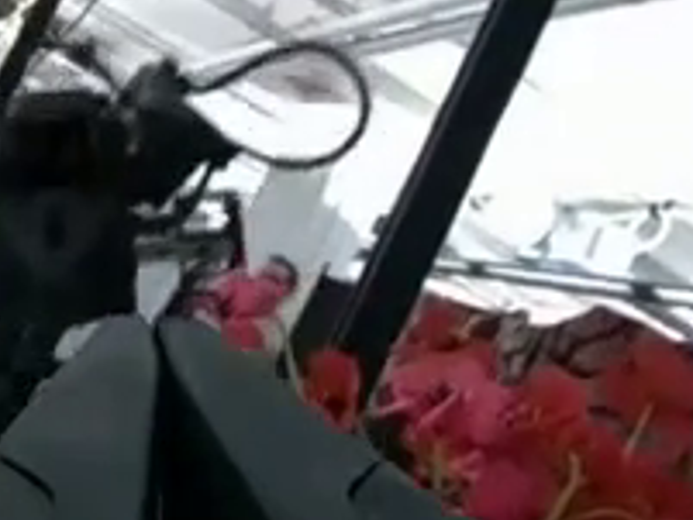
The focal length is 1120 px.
(1) I'd like the distance from the camera to the spot at pixel (605, 215).
Solution: Approx. 17.4 ft
(2) Is it the spot at pixel (680, 125) or the spot at pixel (570, 235) that's closer to the camera?
Solution: The spot at pixel (680, 125)
(3) distance from camera to the spot at pixel (129, 229)?
Solution: Approx. 1.8 ft
(4) Can you tell how far the spot at pixel (656, 70) is from the camera?
Solution: Approx. 13.3 ft
